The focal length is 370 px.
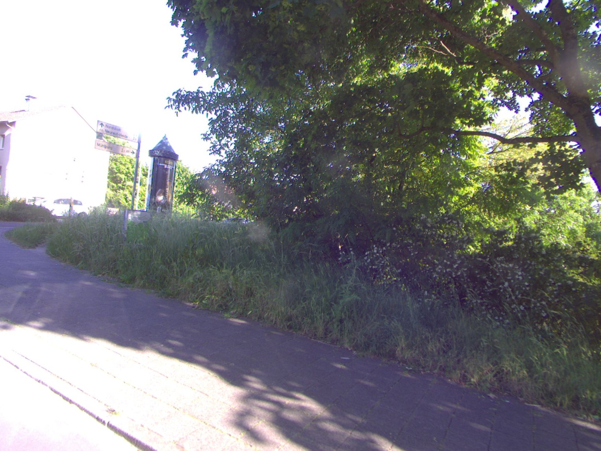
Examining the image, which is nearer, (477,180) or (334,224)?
(334,224)

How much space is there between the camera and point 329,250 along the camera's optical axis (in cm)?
795

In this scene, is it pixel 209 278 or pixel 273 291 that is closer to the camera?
pixel 273 291

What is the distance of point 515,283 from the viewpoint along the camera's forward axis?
596 centimetres

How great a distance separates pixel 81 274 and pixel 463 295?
7509mm

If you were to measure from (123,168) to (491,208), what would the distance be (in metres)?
61.1

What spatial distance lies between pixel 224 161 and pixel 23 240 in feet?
19.2

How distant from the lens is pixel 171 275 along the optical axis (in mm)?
6814

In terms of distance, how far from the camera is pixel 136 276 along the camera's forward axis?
6.96m

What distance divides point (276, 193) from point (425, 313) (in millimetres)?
5136

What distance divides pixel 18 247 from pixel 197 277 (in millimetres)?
6248

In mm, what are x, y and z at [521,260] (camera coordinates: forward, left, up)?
(6946, -4155, -629)

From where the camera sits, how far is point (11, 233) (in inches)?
418

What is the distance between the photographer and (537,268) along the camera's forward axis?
5938 mm

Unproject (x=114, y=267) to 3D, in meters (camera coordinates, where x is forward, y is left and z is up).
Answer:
(7.29, 3.68, -0.79)

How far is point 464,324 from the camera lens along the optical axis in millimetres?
5024

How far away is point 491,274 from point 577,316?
140 cm

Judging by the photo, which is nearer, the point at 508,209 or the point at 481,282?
the point at 481,282

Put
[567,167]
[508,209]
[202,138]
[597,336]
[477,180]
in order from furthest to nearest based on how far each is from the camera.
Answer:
[202,138]
[477,180]
[508,209]
[567,167]
[597,336]

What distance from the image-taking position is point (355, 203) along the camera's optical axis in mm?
7549

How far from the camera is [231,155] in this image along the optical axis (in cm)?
1082

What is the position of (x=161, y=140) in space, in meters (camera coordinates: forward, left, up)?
(22.05, 8.21, 4.81)

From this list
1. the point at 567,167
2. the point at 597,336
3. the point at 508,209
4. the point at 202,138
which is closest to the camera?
the point at 597,336
